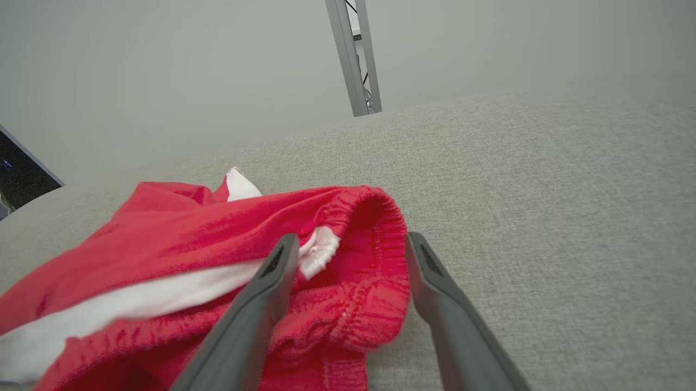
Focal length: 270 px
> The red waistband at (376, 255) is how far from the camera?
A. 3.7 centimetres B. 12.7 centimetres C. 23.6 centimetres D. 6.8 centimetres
B.
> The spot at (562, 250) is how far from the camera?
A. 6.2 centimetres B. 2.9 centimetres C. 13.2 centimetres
C.
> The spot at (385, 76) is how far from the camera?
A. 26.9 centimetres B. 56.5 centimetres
B.
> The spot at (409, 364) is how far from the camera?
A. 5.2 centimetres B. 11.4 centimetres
B.
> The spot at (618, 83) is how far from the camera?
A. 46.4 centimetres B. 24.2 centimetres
B.
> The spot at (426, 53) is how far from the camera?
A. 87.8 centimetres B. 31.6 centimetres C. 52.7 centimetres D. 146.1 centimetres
C.
